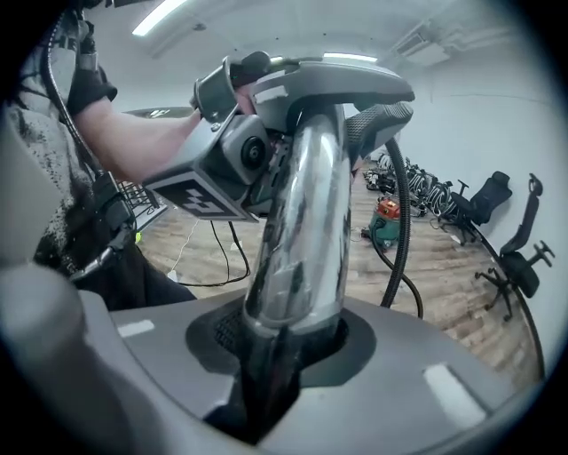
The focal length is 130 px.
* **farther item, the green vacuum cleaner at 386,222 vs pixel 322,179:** the green vacuum cleaner at 386,222
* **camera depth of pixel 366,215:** 159.5 centimetres
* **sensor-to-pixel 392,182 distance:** 212.1 centimetres
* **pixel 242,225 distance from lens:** 167.9 centimetres
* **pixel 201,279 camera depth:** 105.9 centimetres
